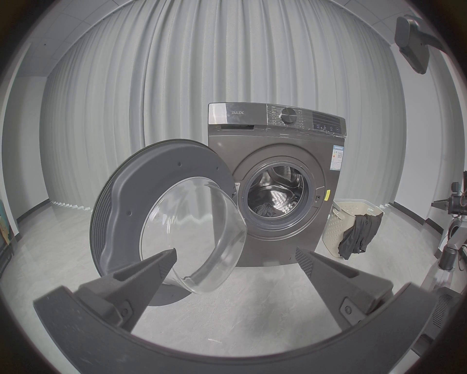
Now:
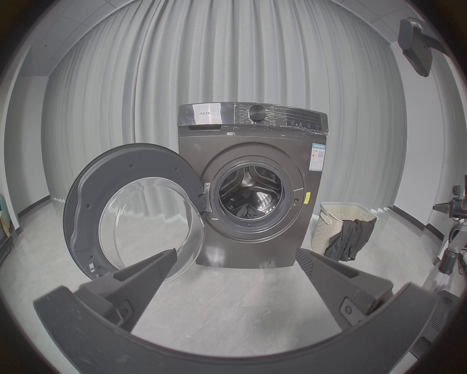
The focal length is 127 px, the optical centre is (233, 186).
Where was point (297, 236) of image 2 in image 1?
[316, 231]
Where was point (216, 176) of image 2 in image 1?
[246, 176]
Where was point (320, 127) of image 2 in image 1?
[340, 131]
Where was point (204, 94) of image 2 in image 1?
[218, 94]
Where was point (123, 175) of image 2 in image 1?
[171, 174]
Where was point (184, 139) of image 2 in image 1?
[216, 138]
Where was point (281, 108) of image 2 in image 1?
[308, 112]
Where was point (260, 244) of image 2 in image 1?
[284, 240]
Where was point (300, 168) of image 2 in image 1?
[322, 168]
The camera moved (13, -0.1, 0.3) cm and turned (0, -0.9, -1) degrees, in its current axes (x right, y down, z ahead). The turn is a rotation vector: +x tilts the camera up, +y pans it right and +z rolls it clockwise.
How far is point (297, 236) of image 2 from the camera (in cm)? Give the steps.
In image 1: (316, 231)
Lens distortion: too large to triangulate
Depth ≈ 57.4 cm
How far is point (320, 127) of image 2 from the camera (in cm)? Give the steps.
In image 1: (340, 131)
Lens distortion: too large to triangulate
Depth ≈ 40.3 cm
